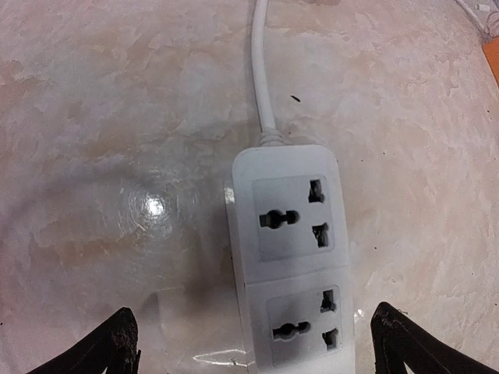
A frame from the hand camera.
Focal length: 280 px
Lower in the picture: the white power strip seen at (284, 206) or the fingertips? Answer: In the picture, the fingertips appear lower than the white power strip seen at (284, 206).
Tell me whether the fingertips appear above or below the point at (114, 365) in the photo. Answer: In the photo, the fingertips are above the point at (114, 365).
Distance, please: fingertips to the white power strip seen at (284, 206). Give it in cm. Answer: Measured at the fingertips, my distance to the white power strip seen at (284, 206) is 4.9 cm.
